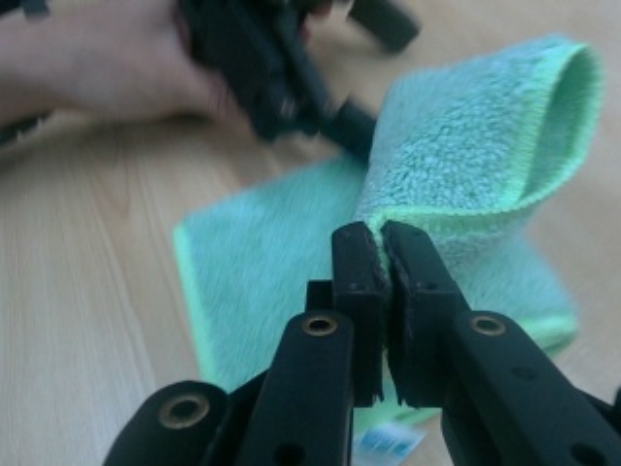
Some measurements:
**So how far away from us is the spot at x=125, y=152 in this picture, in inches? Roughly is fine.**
I'd say 10 in.

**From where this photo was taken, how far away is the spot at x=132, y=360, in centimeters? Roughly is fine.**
It's 18 cm away.

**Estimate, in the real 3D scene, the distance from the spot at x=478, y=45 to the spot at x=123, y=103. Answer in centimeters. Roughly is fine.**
20 cm

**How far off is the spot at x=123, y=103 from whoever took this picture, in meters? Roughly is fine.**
Estimated at 0.23 m.

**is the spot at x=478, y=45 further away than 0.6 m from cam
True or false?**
False

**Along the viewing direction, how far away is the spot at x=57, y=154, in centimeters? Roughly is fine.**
Estimated at 27 cm.

